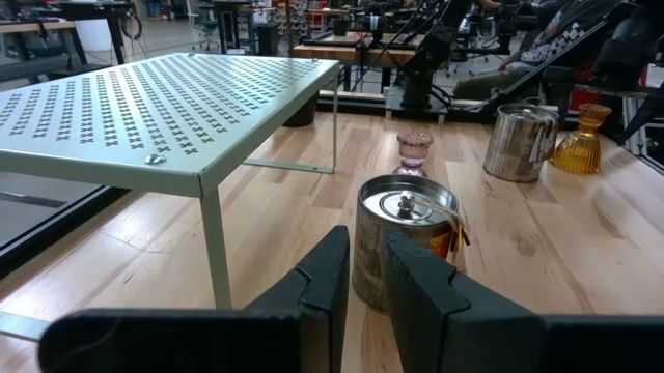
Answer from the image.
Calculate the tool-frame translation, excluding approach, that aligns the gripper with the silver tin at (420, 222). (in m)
You'd move 0.049 m to the right and 0.045 m down.
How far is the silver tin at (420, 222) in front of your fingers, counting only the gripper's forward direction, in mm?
114 mm forward.
